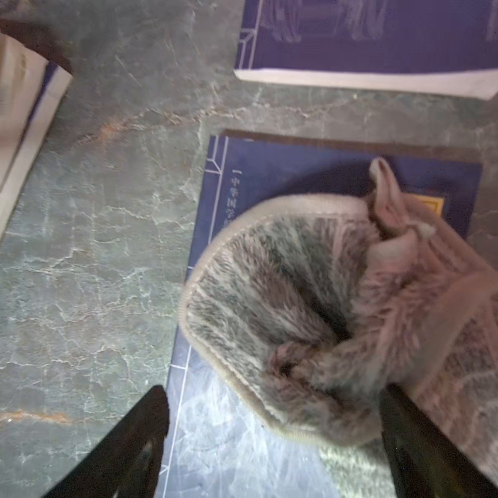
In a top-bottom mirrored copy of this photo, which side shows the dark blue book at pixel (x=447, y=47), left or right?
right

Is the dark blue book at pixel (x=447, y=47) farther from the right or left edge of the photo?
left

